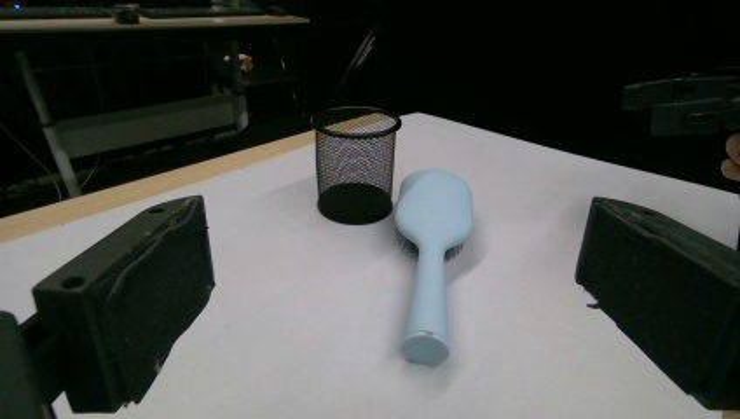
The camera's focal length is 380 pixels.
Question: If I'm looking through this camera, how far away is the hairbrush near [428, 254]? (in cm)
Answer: 30.5 cm.

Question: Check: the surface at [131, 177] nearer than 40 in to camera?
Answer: Nope

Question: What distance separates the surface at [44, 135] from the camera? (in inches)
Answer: 56.2 in from the camera.

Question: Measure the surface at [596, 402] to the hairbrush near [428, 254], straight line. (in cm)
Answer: Close to 14.4 cm.

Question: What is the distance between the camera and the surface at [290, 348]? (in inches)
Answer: 10.1 in, roughly.

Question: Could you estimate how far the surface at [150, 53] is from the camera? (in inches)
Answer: 70.7 in or so.

